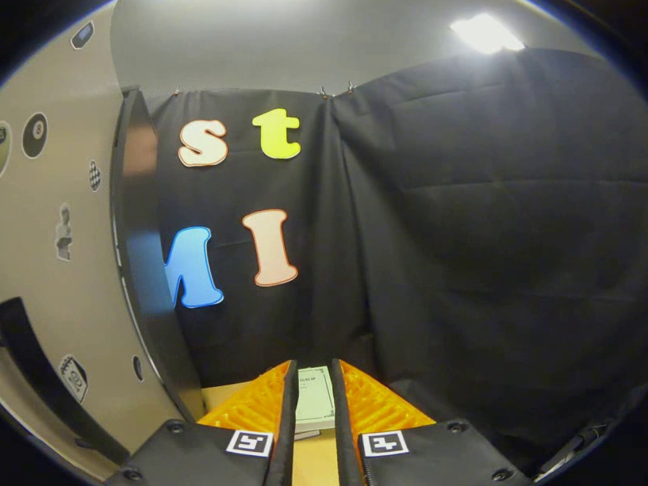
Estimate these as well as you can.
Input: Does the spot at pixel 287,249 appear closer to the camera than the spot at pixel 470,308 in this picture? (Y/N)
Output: N
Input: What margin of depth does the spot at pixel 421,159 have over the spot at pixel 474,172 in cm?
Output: I'd say 12.2 centimeters.
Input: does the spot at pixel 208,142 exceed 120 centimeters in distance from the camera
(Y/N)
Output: N
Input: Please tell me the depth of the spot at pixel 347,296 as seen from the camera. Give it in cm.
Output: 93.7 centimeters or so.
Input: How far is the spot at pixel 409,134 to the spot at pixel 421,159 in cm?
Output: My estimate is 11.8 centimeters.
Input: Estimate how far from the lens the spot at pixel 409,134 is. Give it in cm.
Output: 76.0 centimeters.
